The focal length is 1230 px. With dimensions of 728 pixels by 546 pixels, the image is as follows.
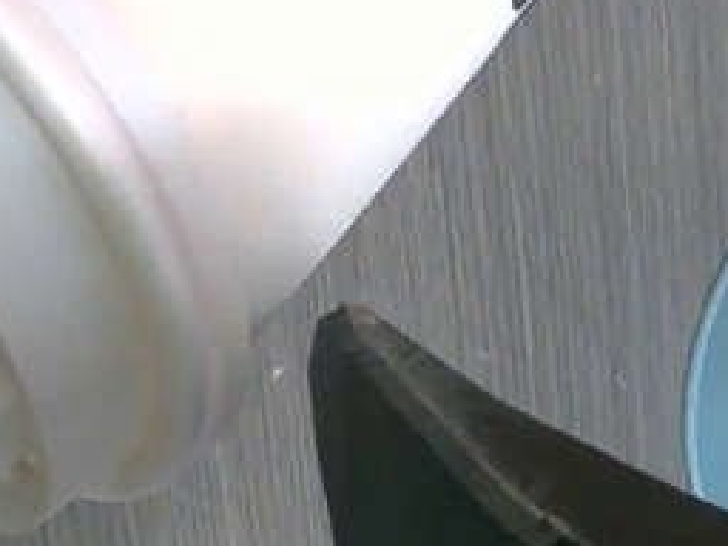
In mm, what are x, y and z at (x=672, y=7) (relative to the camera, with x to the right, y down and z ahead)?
(69, -62, 300)

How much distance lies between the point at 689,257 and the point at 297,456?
0.122 m

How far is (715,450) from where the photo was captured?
0.328 meters

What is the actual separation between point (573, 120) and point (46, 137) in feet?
0.647

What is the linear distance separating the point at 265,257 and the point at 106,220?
2.6cm

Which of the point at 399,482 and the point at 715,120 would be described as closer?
the point at 399,482

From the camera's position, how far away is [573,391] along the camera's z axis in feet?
0.986

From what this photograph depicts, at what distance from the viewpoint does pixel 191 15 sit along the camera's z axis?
116 mm

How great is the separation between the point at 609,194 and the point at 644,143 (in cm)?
1.5

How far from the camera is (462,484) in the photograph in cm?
9.4

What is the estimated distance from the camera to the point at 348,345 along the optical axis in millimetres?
129

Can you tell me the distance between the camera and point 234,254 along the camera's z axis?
119 millimetres

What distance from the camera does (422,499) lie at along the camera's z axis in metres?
0.103

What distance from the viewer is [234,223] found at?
0.120m

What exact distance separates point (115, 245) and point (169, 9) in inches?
0.96

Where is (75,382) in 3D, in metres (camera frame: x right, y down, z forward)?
(-0.027, 0.010, 0.112)

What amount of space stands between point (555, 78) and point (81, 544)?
142mm

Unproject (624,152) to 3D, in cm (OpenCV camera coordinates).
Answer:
(5.7, -2.8, 29.8)

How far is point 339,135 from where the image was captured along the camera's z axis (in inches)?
5.31
